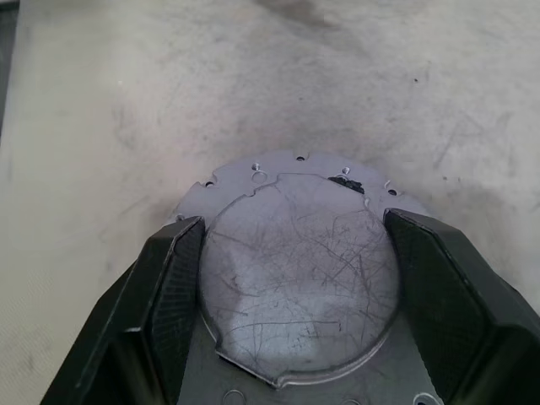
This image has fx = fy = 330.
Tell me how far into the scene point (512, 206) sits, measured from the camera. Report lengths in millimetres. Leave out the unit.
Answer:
125
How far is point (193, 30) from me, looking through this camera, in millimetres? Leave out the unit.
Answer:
175
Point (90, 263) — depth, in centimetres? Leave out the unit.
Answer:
11.5
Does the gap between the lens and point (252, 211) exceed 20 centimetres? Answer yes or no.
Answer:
No.
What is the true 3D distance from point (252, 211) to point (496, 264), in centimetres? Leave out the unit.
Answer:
8.8
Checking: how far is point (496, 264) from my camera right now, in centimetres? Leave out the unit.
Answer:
11.6
